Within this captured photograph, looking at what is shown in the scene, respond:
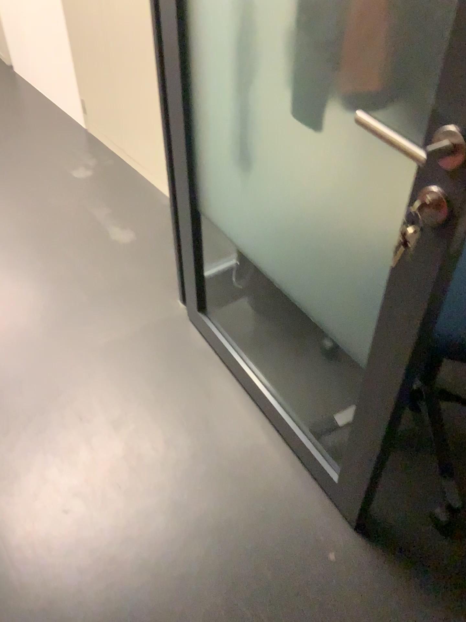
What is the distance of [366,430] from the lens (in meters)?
1.09

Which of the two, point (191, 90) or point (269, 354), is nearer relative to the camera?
point (191, 90)

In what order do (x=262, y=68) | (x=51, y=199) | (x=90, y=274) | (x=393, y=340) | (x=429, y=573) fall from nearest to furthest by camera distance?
(x=393, y=340), (x=262, y=68), (x=429, y=573), (x=90, y=274), (x=51, y=199)

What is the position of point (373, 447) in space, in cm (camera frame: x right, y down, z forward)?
(30, 30, 110)

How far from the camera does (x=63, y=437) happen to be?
5.10 feet

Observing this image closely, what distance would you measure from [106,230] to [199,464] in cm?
129

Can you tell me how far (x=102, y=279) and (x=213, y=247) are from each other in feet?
1.59

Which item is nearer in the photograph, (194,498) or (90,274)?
(194,498)

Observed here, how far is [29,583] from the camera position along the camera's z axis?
1.25 metres

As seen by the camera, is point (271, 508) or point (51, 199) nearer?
point (271, 508)

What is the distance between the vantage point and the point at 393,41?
2.41 ft

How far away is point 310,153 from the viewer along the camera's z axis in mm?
963

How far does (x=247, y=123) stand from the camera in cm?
120

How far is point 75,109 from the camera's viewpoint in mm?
3320

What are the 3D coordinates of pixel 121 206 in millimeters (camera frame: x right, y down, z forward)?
(-539, -477, 2531)

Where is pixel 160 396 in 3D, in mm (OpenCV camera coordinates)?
(-230, 294, 1665)

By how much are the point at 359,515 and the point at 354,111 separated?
0.97 metres

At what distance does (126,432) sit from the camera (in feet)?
5.13

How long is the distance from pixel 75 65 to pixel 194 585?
2.82m

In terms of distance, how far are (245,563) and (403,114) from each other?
1.07m

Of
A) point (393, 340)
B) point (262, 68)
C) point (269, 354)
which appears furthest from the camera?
point (269, 354)

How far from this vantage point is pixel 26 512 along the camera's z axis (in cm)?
138

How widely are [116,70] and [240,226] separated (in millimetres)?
1561
